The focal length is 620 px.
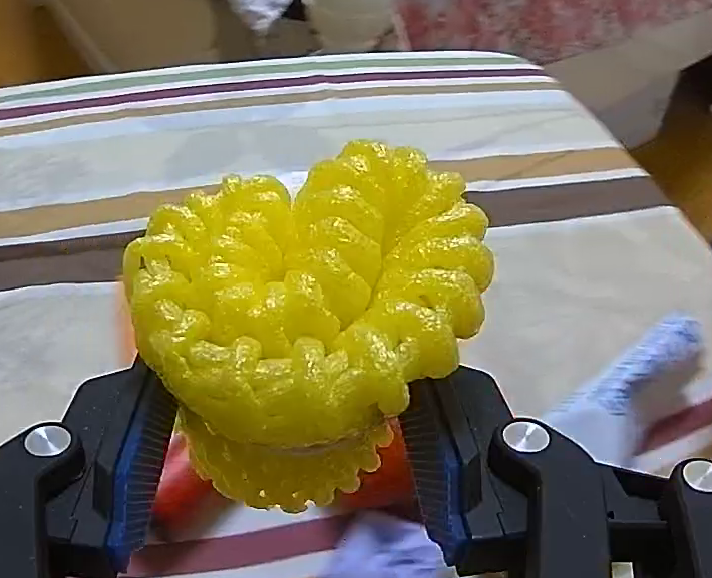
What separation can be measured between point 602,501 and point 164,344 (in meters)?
0.06

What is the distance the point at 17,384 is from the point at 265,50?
0.52 metres

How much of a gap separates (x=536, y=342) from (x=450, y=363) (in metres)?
0.18

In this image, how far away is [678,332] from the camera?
0.23m

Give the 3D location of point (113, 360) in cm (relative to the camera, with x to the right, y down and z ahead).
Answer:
(-9.4, 3.1, 23.0)

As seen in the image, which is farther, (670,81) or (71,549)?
(670,81)

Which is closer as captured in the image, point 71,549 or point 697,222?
point 71,549

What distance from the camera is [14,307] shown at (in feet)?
0.78

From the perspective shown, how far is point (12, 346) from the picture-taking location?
8.90 inches

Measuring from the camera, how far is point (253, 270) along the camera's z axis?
0.10 m

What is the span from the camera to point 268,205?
10.3 centimetres

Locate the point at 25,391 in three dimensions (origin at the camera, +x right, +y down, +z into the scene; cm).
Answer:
(-12.6, 4.5, 21.3)

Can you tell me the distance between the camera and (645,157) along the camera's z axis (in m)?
1.52

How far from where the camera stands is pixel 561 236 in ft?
1.01

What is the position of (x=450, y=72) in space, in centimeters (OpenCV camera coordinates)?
(7.1, -15.4, 42.4)

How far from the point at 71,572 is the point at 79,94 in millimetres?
364

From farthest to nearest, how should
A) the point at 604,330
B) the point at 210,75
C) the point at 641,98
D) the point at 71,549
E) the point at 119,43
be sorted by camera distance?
the point at 641,98 > the point at 119,43 > the point at 210,75 > the point at 604,330 > the point at 71,549

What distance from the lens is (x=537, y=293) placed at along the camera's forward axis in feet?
0.91

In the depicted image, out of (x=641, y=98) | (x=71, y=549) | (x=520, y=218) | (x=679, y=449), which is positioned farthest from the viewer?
(x=641, y=98)

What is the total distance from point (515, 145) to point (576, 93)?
2.696 ft

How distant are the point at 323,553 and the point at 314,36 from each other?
54.1 centimetres

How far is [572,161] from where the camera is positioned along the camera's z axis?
1.180 feet

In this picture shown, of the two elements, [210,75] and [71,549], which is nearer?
[71,549]
